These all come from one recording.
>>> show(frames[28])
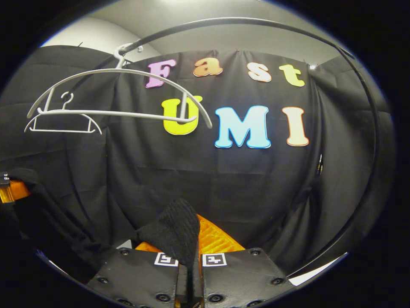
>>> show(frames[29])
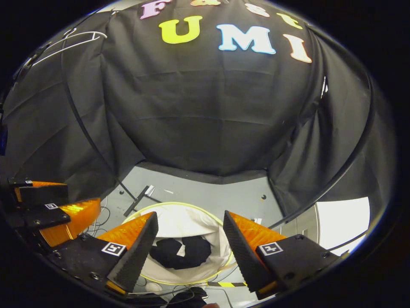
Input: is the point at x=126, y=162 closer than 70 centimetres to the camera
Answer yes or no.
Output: No.
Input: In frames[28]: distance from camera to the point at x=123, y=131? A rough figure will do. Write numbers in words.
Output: Ninety-one centimetres.
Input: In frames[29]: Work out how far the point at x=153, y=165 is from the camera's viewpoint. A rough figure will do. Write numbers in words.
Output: One hundred fourteen centimetres.
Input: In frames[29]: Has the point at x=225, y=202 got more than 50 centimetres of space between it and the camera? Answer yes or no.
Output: Yes.
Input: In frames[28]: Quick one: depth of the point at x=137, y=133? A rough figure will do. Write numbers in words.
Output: Ninety-three centimetres.
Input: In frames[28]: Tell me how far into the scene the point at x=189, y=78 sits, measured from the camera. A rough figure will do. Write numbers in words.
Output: Ninety centimetres.
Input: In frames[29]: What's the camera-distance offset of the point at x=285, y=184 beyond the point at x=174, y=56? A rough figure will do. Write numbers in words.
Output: Thirty-one centimetres.
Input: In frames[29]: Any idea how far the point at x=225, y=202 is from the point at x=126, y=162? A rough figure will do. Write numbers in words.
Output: Ninety-one centimetres.
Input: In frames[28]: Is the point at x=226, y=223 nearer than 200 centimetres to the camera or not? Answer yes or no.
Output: Yes.
